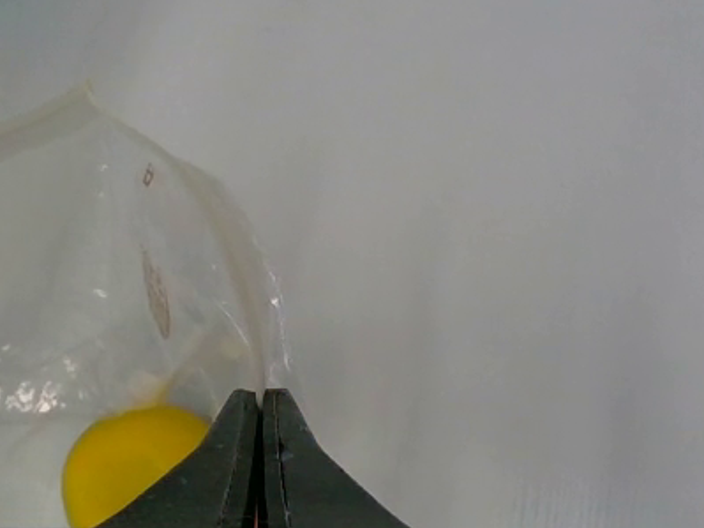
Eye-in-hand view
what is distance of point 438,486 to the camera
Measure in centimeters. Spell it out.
Thirty-one centimetres.
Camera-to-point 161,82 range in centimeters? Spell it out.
Forty centimetres.
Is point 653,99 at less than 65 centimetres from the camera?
Yes.
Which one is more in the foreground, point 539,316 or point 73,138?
Point 539,316.
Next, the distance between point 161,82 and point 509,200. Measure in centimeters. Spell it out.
Twenty-one centimetres.
